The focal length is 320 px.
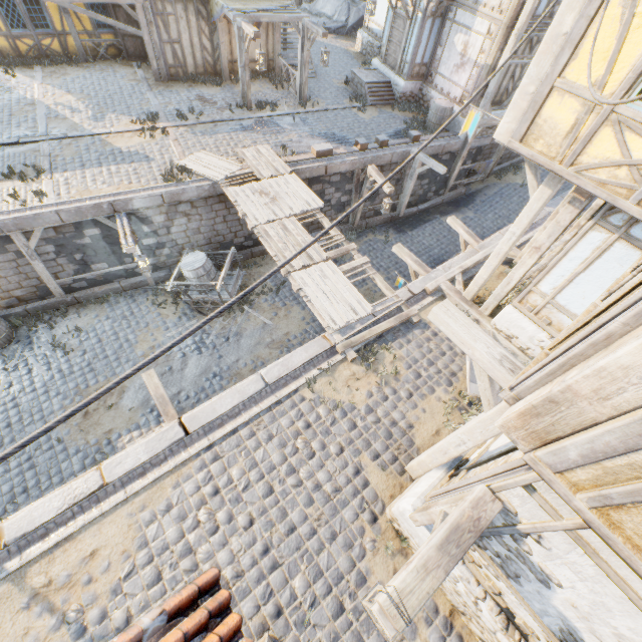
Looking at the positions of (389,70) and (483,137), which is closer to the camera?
(483,137)

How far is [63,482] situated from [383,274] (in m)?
12.5

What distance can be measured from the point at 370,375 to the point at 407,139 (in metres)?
11.5

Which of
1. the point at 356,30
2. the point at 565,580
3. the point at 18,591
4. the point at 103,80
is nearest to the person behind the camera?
the point at 565,580

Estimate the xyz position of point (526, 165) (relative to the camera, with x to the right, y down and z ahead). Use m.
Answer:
(3.95, -3.00, 6.18)

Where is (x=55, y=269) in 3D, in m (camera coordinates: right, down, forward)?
(-8.63, -1.68, 10.45)

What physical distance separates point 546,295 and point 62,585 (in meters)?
10.0

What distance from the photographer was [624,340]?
1750 mm

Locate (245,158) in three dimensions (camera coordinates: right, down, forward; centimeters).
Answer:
(-270, -577, 1144)

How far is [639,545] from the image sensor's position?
6.84 ft

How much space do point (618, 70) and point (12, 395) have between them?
49.1ft

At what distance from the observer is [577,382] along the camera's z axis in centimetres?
193

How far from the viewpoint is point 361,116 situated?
49.6 feet

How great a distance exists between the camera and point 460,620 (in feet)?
16.4

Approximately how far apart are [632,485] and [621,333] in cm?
92

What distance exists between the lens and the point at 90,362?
33.4ft

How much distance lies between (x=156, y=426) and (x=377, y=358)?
263 inches

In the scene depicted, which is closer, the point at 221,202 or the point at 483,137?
the point at 221,202

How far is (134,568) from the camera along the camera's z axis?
493 cm

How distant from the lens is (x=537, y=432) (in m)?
2.34

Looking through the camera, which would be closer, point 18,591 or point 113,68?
point 18,591

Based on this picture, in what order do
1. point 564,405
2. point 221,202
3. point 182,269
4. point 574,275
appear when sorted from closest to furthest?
1. point 564,405
2. point 574,275
3. point 182,269
4. point 221,202

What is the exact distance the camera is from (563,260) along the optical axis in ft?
20.9
